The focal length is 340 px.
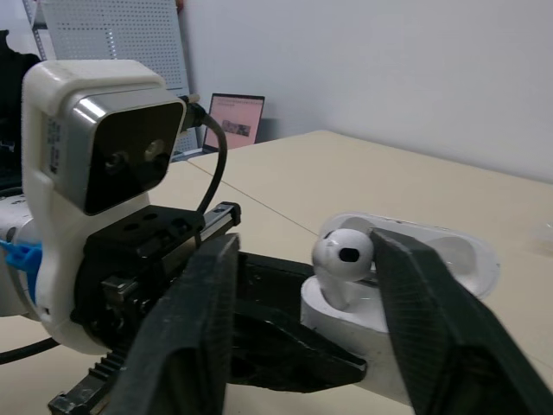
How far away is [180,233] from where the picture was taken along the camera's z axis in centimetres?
13.6

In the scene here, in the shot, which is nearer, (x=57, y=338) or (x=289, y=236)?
(x=57, y=338)

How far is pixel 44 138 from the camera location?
0.336ft

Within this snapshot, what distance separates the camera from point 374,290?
3.89 inches

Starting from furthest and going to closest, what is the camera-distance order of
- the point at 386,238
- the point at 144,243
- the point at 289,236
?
the point at 289,236
the point at 144,243
the point at 386,238

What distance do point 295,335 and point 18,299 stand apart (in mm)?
135

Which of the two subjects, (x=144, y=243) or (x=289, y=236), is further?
(x=289, y=236)

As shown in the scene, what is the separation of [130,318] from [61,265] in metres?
0.03

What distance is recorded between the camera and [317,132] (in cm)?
83.9

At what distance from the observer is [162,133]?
125 millimetres

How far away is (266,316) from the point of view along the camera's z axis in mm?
102

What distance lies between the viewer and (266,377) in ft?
0.35

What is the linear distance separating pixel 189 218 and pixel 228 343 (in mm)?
76

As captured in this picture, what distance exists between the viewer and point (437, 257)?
75mm

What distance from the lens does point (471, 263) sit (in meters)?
0.10

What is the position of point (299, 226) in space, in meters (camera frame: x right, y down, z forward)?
(0.027, 0.023, 0.435)

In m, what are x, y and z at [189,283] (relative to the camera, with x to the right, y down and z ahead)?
(-0.019, 0.016, 0.071)

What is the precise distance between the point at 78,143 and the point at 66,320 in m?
0.07

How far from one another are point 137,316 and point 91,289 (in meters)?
0.02

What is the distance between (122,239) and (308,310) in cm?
7.3

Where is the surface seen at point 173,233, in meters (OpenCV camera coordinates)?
(-0.041, 0.010, 0.133)

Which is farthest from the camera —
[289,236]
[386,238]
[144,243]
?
[289,236]
